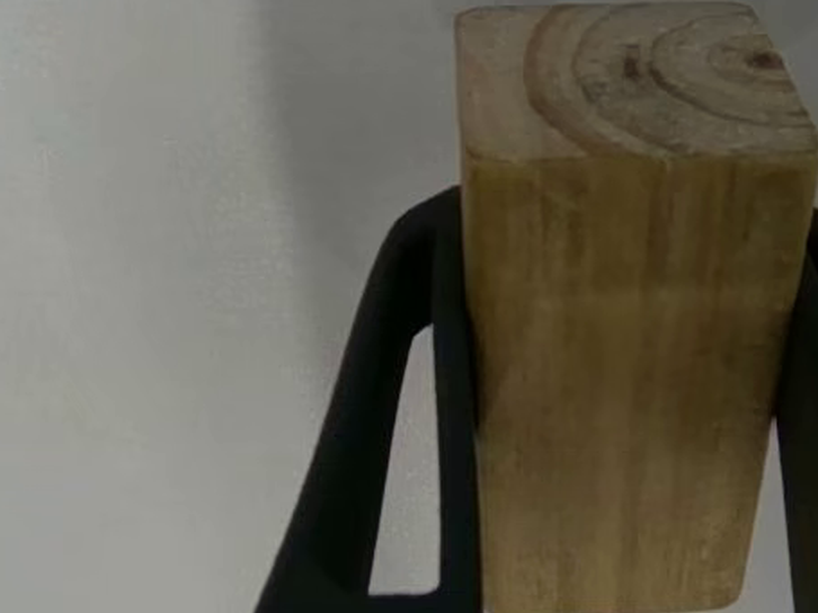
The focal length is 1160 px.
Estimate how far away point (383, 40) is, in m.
0.132
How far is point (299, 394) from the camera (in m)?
0.159
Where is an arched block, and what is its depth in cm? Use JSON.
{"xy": [631, 301], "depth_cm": 10.1}
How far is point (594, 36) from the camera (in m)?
0.110
